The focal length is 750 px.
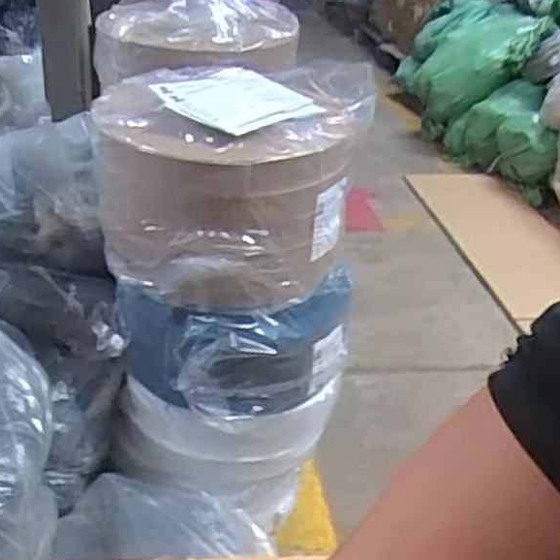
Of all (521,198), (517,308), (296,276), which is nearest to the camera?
(296,276)

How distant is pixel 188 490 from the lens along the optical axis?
1066mm

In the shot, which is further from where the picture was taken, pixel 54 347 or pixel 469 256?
pixel 469 256

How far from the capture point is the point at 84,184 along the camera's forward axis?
110.5cm

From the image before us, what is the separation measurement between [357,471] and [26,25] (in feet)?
3.803

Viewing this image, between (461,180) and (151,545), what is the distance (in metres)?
2.119

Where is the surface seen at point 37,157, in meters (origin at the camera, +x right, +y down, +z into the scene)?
(-0.368, -0.186, 1.111)

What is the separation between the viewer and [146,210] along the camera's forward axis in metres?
0.873

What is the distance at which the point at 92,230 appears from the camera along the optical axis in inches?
42.66

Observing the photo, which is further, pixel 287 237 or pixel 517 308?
pixel 517 308

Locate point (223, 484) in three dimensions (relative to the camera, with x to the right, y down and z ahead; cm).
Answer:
(-8.3, 29.8, 109.0)

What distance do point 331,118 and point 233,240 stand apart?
0.211 m

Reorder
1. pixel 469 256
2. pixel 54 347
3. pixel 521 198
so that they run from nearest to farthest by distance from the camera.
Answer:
pixel 54 347 < pixel 469 256 < pixel 521 198

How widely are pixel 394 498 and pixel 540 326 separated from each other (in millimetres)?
103

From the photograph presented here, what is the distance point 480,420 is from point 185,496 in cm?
78.7

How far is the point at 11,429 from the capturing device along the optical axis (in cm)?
89.4

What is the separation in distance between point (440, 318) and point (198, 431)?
1.114 metres

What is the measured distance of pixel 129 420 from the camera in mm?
1129

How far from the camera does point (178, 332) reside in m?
0.964

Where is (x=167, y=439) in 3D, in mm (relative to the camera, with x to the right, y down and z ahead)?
(-161, 226, 1057)

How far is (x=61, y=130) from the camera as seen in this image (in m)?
1.182

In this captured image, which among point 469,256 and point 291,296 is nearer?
point 291,296

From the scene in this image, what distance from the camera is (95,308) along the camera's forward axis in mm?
1084
